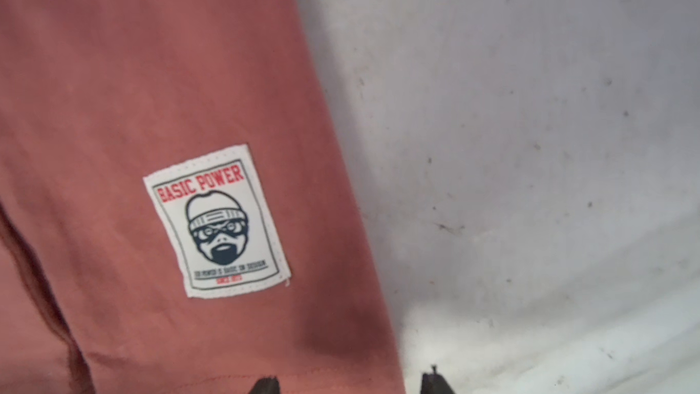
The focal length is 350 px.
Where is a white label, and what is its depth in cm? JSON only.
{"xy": [207, 196], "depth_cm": 10.8}
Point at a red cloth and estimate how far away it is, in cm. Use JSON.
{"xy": [98, 25], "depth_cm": 9.4}
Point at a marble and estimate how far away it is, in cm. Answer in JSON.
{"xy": [579, 63], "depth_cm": 8.8}
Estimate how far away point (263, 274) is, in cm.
11.7
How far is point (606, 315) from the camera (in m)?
0.11
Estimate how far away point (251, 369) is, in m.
0.13
